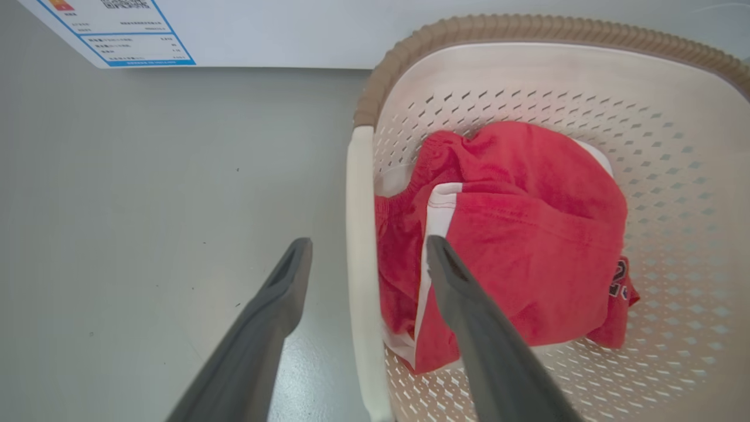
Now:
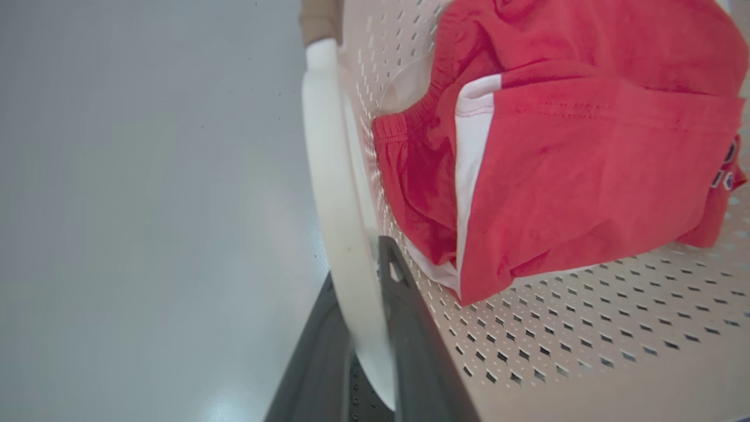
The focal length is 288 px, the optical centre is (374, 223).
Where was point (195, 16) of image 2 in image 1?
[190, 173]
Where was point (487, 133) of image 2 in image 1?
moved
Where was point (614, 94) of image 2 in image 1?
moved
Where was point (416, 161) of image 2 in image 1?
moved
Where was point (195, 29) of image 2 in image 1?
[184, 190]
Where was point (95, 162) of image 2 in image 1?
out of view
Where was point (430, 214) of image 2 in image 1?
moved
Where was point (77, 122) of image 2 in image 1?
out of view
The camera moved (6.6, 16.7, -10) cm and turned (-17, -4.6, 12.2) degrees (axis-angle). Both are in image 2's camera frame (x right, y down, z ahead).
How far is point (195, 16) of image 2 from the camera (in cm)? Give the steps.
Match in image 1: (190, 173)
Lens distortion: too large to triangulate
Depth ≈ 32.5 cm
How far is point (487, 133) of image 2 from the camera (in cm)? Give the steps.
Match in image 1: it moved, so can't triangulate
Depth ≈ 14.3 cm
